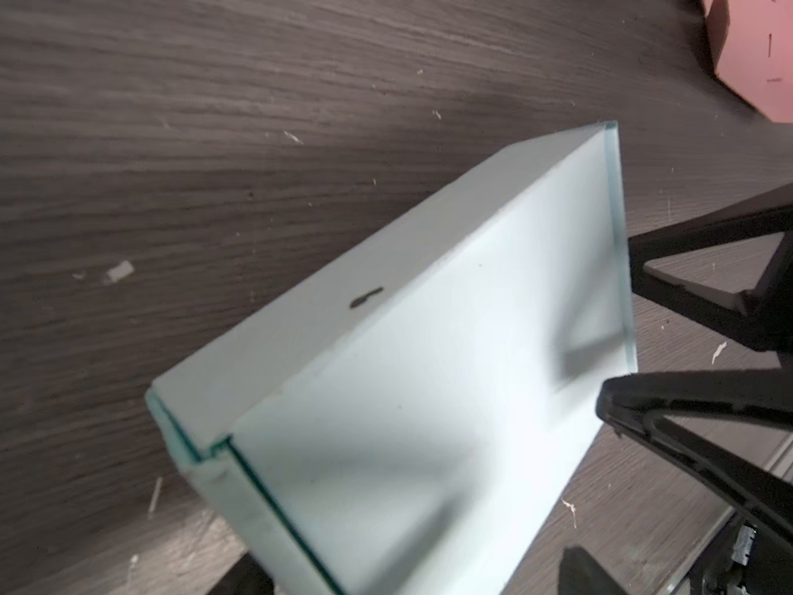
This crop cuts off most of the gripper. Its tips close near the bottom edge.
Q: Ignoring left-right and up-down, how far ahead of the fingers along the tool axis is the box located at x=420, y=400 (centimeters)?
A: 1.6
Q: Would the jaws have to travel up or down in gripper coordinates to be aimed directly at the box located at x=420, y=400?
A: up
